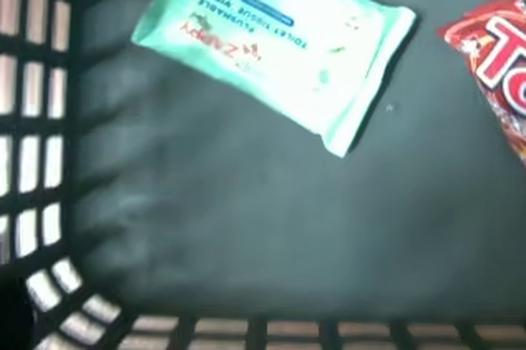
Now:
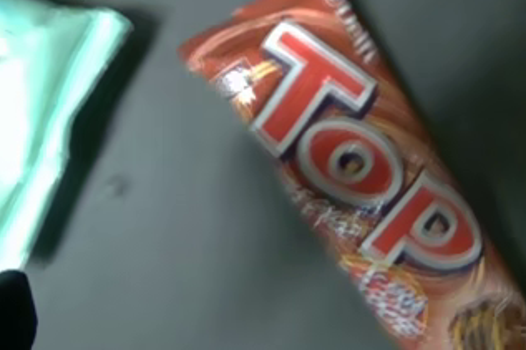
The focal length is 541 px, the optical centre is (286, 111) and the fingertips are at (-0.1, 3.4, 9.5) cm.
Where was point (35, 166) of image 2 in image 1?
[363, 87]
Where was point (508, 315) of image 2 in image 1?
out of view
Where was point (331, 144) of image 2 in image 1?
[520, 81]
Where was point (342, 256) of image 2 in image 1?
[523, 148]
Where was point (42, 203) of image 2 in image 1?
[365, 108]
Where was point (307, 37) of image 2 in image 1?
[508, 24]
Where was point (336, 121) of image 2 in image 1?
[523, 69]
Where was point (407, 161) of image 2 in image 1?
out of view
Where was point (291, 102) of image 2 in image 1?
[499, 57]
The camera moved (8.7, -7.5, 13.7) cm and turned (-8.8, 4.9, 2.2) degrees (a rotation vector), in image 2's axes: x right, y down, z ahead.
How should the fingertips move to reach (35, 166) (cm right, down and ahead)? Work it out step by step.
In image 1: (363, 87)
Lens distortion: small
With the camera's turn undone = (363, 87) rotated by (8.8, -4.9, -2.2) degrees = (315, 1)
Shift in x = 315 − 35 = 280 px
Pixels from centre = 315 − 286 = 29 px
Depth = (focal length × move right − pixels from centre × move ahead) / shift = (541 × 8.7 − 29 × 13.7) / 280 = (4706.7 − 397.3) / 280 = 4309.4 / 280 = 15.4 cm
Right of the camera = (x − centre x) × depth / focal length = (35 − 286) × 15.4 / 541 = -7.1 cm
Down from the camera = (y − centre y) × depth / focal length = (166 − 111) × 15.4 / 541 = 1.6 cm
From the fingertips = (right, down, depth) − fingertips = (-7.1, 1.6, 15.4) − (-0.1, 3.4, 9.5) = (-7.0, -1.8, 5.9) cm
Between the fingers? no
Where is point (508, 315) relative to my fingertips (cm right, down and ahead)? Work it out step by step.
In image 1: out of view, so can't triangulate
Depth ≈ 17.0 cm
Right of the camera ≈ 7.1 cm
Down from the camera ≈ 6.5 cm
From the fingertips = (right, down, depth) − fingertips = (7.1, 6.5, 17.0) − (-0.1, 3.4, 9.5) = (7.2, 3.1, 7.5) cm
Between the fingers? no
